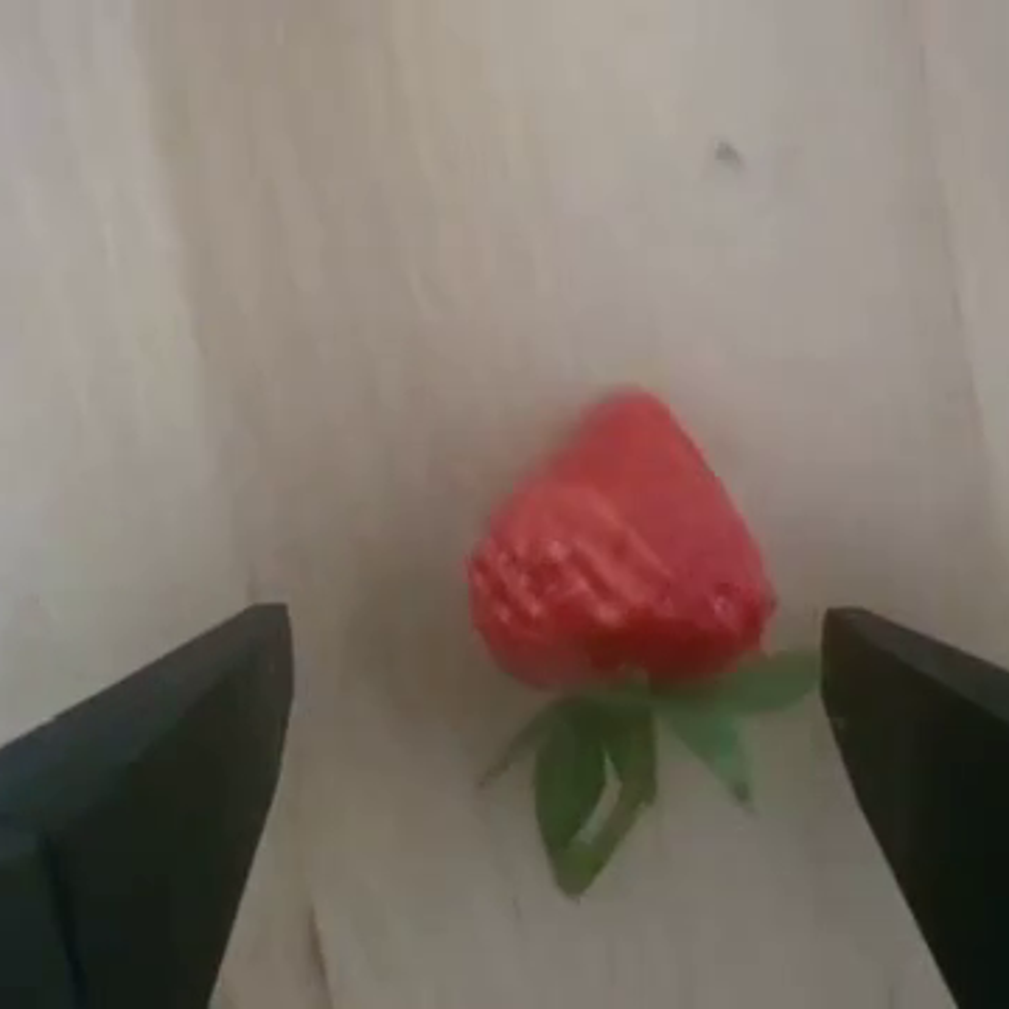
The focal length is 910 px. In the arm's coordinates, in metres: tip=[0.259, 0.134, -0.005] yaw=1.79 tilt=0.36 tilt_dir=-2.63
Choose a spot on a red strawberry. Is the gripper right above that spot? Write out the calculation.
Red strawberry: at (618, 564)
Where the gripper would land: (575, 657)
Gap right in the picture ≈ 0.005 m
Gap up in the picture ≈ 0.012 m
Picture right, in the arm's axes = (cos(yaw), sin(yaw)) = (cos(1.79), sin(1.79)) = (-0.217, 0.976)
Picture up, in the arm's axes = (-sin(yaw), cos(yaw)) = (-0.976, -0.217)
Move = gap right * picture right + gap up * picture up = 0.005 * (-0.217, 0.976) + 0.012 * (-0.976, -0.217) = (-0.013, 0.002) m
New position = tip + move = (0.259, 0.134) + (-0.013, 0.002) = (0.246, 0.136) m
Length of the move = sqrt((-0.013)^2 + 0.002^2) = 0.013 m
Lined up (within 0.02 m)? 0.013 < 0.02, so yes
